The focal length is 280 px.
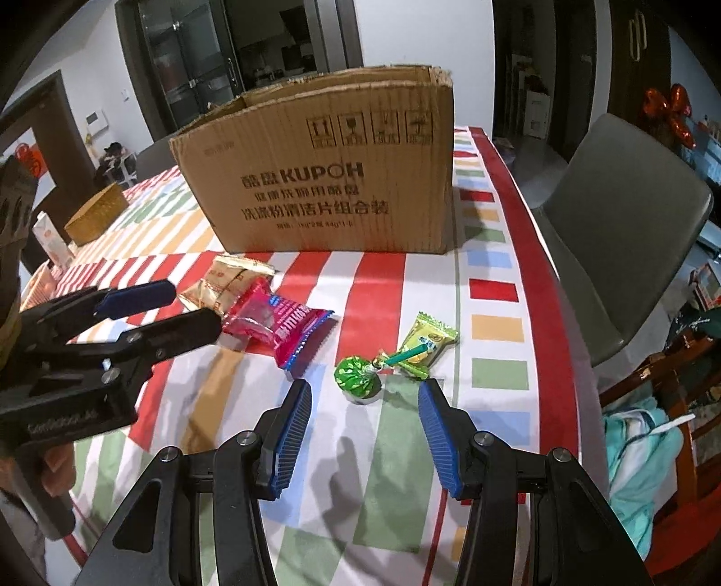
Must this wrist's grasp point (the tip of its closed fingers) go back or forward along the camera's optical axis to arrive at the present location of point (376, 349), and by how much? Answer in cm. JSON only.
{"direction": "forward", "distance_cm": 6.2}

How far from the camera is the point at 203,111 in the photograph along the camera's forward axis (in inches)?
48.36

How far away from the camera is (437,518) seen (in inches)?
4.67

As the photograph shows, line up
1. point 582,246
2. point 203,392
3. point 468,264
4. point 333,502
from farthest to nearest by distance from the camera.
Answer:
1. point 582,246
2. point 468,264
3. point 203,392
4. point 333,502

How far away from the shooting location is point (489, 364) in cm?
17.1

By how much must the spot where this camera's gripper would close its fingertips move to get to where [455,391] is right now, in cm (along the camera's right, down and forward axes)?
(5.6, 1.5, 3.4)

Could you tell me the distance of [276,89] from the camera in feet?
0.771

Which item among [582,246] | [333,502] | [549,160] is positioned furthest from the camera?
[549,160]

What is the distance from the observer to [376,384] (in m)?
0.166

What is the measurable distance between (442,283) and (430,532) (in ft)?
0.588

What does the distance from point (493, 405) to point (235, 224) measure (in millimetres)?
267

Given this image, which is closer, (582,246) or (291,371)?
(291,371)

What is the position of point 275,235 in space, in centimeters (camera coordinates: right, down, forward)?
(-8.5, -7.1, 24.9)

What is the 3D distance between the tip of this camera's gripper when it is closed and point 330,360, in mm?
65

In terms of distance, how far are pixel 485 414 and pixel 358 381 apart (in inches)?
3.23

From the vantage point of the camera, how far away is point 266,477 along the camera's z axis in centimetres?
6.5

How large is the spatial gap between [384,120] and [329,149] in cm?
4.4

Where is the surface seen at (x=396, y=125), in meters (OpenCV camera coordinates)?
(0.020, -0.115, 0.145)

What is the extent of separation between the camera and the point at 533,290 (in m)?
0.202

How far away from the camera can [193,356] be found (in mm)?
205

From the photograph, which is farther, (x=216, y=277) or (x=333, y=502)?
(x=216, y=277)

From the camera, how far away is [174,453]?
0.063 m

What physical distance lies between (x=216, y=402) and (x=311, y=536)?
11.7 cm

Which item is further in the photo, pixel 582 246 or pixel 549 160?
pixel 549 160

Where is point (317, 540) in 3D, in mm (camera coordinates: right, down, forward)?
(-27, 131, 117)

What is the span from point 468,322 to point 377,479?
0.124 meters

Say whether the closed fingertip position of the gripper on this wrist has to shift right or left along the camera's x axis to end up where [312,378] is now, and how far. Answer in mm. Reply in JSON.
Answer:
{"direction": "left", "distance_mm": 37}
